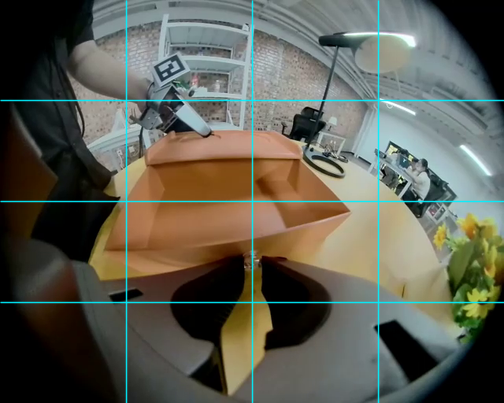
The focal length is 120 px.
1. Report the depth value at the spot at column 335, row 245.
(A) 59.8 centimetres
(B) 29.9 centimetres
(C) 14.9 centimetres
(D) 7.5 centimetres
(C)
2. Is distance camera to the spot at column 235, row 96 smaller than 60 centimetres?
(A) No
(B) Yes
(A)
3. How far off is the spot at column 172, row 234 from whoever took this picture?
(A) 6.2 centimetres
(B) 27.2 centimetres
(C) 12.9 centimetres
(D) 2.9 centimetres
(C)
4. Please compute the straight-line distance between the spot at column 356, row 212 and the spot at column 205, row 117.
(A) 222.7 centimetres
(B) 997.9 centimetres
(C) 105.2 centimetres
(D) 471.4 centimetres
(A)
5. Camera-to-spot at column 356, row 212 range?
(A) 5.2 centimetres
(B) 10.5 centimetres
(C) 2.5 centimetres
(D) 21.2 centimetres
(D)
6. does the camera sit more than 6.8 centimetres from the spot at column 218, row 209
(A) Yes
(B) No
(A)
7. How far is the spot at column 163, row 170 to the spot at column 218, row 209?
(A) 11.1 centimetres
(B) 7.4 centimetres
(A)
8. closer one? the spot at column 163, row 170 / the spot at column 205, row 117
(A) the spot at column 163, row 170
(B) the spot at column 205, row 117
(A)
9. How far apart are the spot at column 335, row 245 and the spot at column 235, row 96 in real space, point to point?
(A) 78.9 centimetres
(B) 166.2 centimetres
(B)
